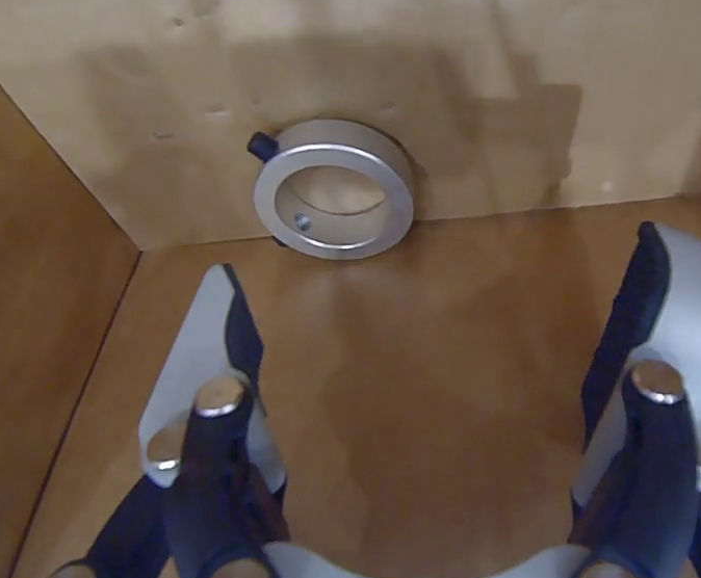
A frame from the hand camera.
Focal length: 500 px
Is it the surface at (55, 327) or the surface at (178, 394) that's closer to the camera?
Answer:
surface at (178, 394)
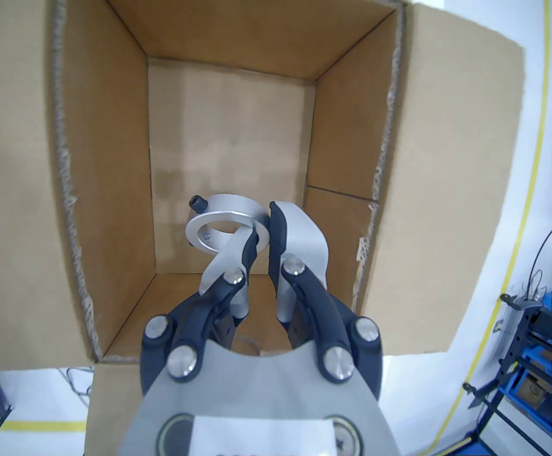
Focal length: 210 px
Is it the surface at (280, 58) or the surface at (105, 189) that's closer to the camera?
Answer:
surface at (105, 189)
